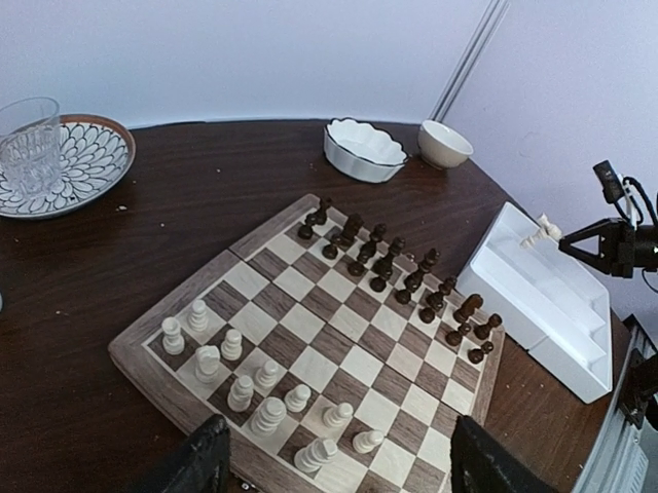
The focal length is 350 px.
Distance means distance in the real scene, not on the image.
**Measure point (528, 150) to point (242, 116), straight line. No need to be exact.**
Around 25 inches

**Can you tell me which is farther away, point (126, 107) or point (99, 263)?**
Point (126, 107)

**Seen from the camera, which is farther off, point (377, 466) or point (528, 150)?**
Point (528, 150)

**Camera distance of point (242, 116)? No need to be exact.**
Around 22 inches

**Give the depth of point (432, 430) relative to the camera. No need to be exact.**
Around 10 inches

